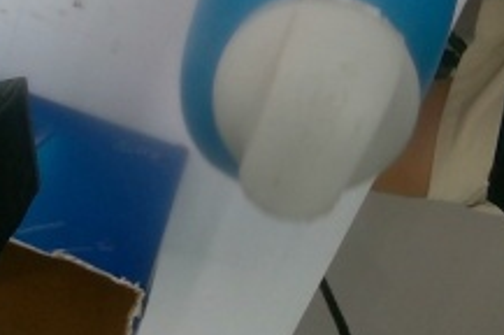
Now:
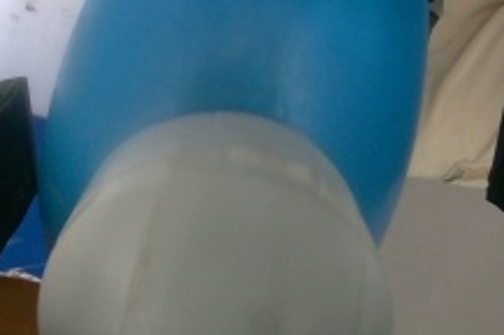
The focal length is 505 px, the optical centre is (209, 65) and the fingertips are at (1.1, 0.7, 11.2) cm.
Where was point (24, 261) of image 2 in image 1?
[66, 244]
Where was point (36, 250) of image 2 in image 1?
[79, 231]
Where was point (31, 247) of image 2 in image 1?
[73, 229]
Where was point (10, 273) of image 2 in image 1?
[54, 254]
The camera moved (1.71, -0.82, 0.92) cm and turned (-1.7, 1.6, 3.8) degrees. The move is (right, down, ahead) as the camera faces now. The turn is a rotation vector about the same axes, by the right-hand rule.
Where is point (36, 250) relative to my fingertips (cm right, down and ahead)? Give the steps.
In image 1: (79, 231)
Lens distortion: small
Without the rotation = (79, 231) rotated by (1.7, -1.6, -3.8) degrees = (76, 224)
Shift in x = 76 - 36 = 40 px
Pixels from centre = 76 - 209 = -133 px
Depth = (focal length * move right - pixels from centre * move ahead) / shift = (505 * 1.71 - (-133) * 0.92) / 40 = (863.55 - (-122.36)) / 40 = 985.91 / 40 = 24.6 cm
Right of the camera = (x - centre x) * depth / focal length = (36 - 209) * 24.6 / 505 = -8.4 cm
Down from the camera = (y - centre y) * depth / focal length = (250 - 65) * 24.6 / 505 = 9.0 cm
Offset = (right, down, depth) - fingertips = (-8.4, 9.0, 24.6) - (1.1, 0.7, 11.2) = (-9.5, 8.3, 13.4) cm
Between the fingers? no
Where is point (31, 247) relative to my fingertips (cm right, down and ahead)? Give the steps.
In image 1: (73, 229)
Lens distortion: small
Without the rotation = (73, 229) rotated by (1.7, -1.6, -3.8) degrees = (70, 223)
Shift in x = 70 - 31 = 39 px
Pixels from centre = 70 - 209 = -139 px
Depth = (focal length * move right - pixels from centre * move ahead) / shift = (505 * 1.71 - (-139) * 0.92) / 39 = (863.55 - (-127.88)) / 39 = 991.43 / 39 = 25.4 cm
Right of the camera ~ -9.0 cm
Down from the camera ~ 9.3 cm
Offset = (right, down, depth) - fingertips = (-9.0, 9.3, 25.4) - (1.1, 0.7, 11.2) = (-10.1, 8.6, 14.2) cm
Between the fingers? no
